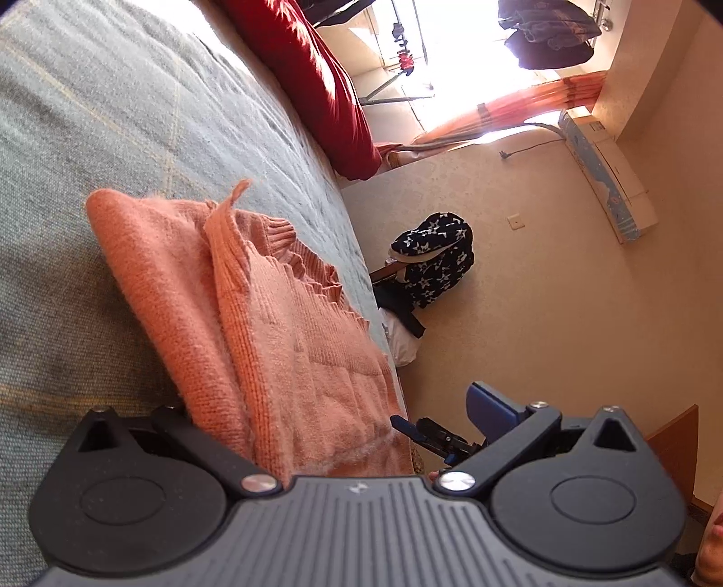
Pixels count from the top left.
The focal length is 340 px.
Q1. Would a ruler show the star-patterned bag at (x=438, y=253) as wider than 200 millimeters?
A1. yes

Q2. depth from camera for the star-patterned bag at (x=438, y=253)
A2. The z-distance from the camera to the star-patterned bag at (x=438, y=253) is 1.431 meters.

